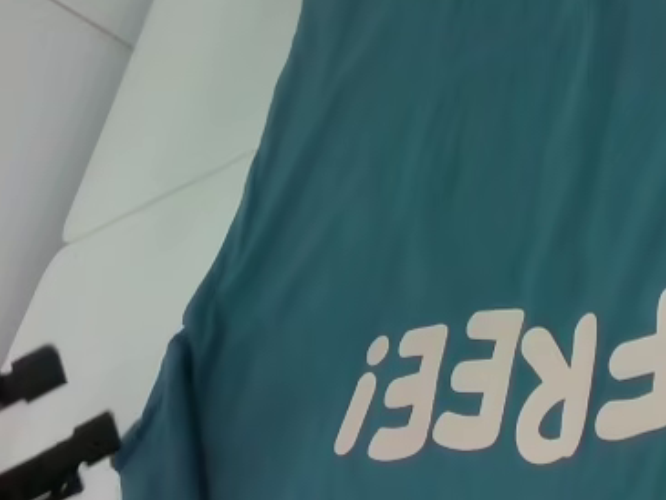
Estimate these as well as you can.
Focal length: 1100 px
How far away does the spot at [491, 187] sit from the point where this was shot? I need it in cm. Just the number.
44.0
Distance from camera: which is greater, the spot at [285, 230] or the spot at [64, 55]?
spot at [64, 55]
Say which is more distant from the camera: the spot at [457, 234] or the spot at [101, 347].
spot at [101, 347]
Does the spot at [238, 345] lie farther from the camera than the spot at [387, 444]? (Y/N)
Y
